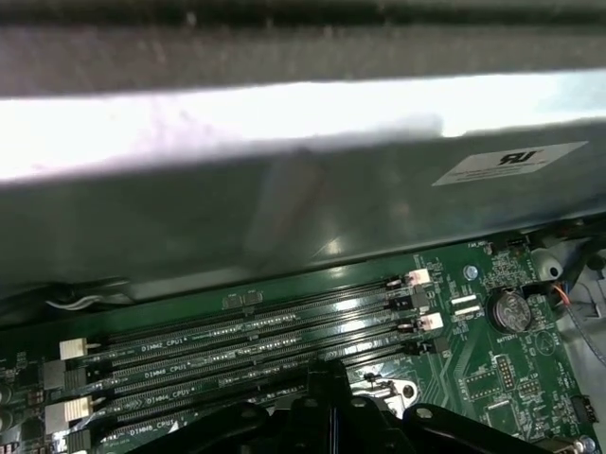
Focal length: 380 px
Operator: So how far is the surface at (18, 270) from the surface at (365, 370) in mm? A rough figure will do.
Robot: About 137 mm.
Operator: Depth reading at the surface at (88, 406) in mm? A rough figure will do.
Robot: About 128 mm.
Operator: Distance of the surface at (18, 270) from the lens in mm? A rough figure will do.
Robot: About 89 mm.
Operator: In terms of distance from the camera, does the surface at (365, 370) exceed the surface at (245, 250)?
Robot: Yes.
Operator: How far is the surface at (245, 250) from the surface at (568, 153) in mm? A rough figure will do.
Robot: About 86 mm.
Operator: The surface at (521, 283) is how far from the camera in mm? A rough figure will do.
Robot: About 203 mm.
